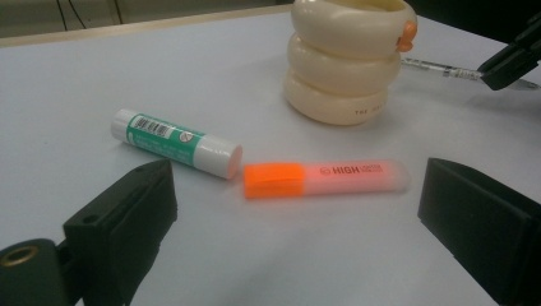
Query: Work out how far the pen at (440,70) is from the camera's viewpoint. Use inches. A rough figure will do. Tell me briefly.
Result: Looking through the camera, the pen at (440,70) is about 12 inches away.
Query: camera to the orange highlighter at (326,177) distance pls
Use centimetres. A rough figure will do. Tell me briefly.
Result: The camera is separated from the orange highlighter at (326,177) by 19 centimetres.
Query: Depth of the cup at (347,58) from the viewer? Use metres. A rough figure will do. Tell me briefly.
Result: The z-distance from the camera to the cup at (347,58) is 0.21 metres.
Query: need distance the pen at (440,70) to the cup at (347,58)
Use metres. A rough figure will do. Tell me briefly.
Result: Measured point to point, the pen at (440,70) and the cup at (347,58) are 0.15 metres apart.
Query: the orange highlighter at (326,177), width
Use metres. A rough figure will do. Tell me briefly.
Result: Measured across, the orange highlighter at (326,177) comes to 0.02 metres.
